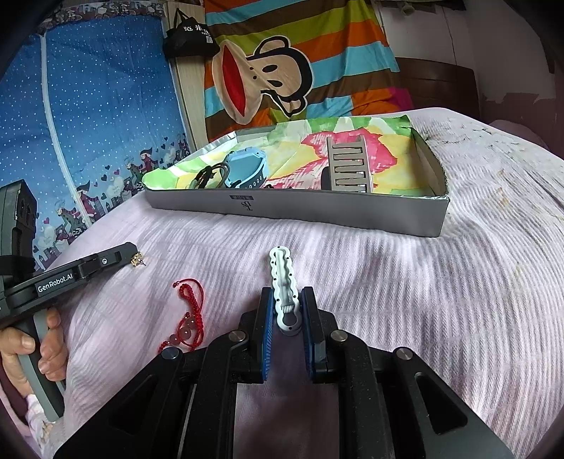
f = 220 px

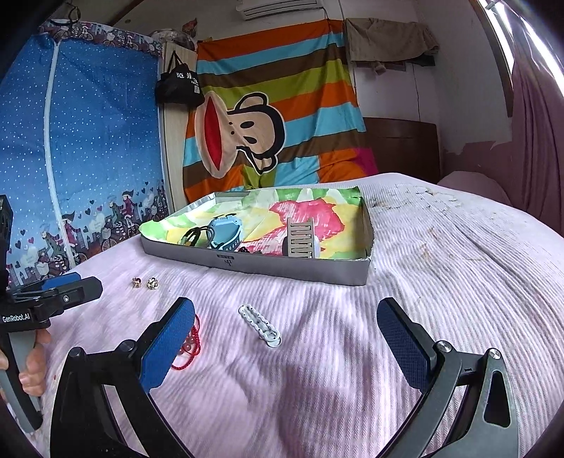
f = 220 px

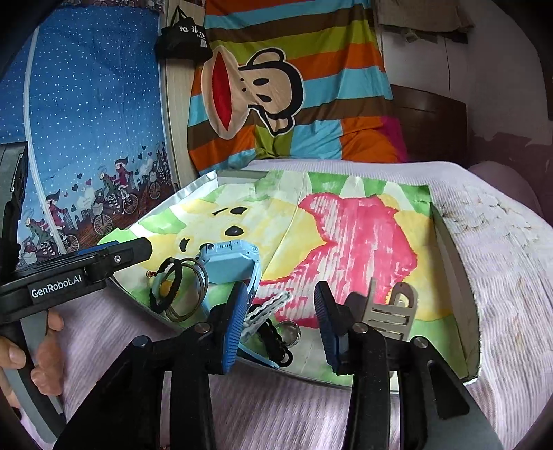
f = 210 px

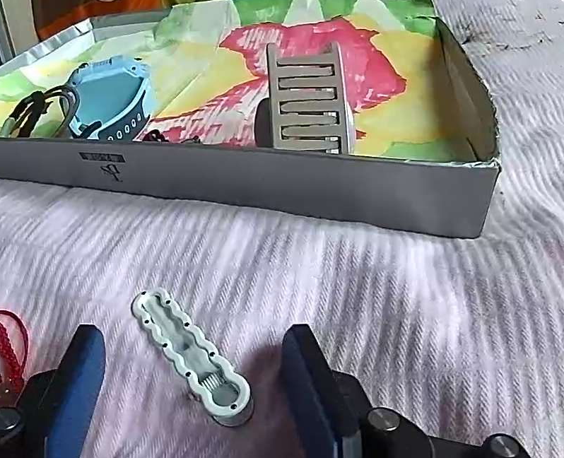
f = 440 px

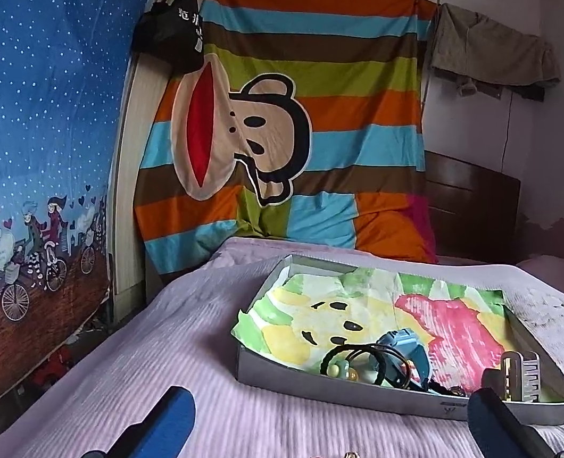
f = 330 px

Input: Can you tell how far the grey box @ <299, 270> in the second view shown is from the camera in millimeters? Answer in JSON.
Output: {"answer_mm": 227}
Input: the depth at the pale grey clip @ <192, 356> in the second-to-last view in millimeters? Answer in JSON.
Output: {"answer_mm": 122}
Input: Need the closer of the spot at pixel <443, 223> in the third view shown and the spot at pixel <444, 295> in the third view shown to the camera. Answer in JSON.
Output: {"answer": "spot at pixel <444, 295> in the third view shown"}
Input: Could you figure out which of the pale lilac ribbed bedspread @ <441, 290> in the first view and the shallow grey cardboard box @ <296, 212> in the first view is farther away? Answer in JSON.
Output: {"answer": "shallow grey cardboard box"}
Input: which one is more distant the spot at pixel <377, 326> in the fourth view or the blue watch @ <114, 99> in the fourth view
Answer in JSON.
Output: {"answer": "blue watch @ <114, 99> in the fourth view"}
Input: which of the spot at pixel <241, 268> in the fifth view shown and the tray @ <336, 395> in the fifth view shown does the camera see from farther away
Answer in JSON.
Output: {"answer": "spot at pixel <241, 268> in the fifth view shown"}
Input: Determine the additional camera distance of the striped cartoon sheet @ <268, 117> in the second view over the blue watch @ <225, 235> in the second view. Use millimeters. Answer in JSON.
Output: {"answer_mm": 1109}
